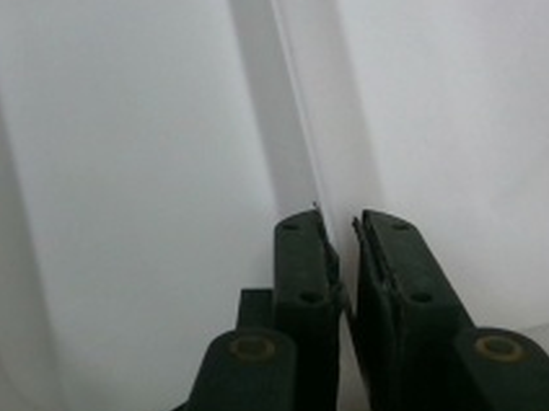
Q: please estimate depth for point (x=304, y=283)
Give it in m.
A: 0.09 m.
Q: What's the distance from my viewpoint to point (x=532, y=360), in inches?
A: 3 in.
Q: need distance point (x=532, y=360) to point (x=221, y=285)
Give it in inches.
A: 5 in.
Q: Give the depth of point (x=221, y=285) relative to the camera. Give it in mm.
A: 173 mm.
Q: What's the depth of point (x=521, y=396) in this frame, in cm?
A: 6 cm.
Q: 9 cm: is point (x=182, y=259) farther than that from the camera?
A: Yes.
